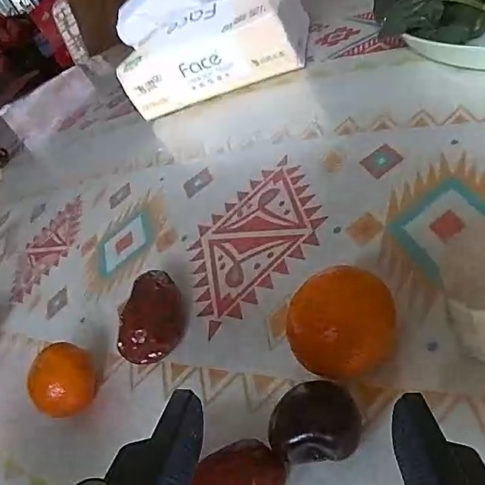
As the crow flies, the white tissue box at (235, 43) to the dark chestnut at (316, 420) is 262 mm.
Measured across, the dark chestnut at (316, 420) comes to 26 mm.
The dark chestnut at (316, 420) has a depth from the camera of 129 mm.
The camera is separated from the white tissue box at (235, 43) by 290 mm.
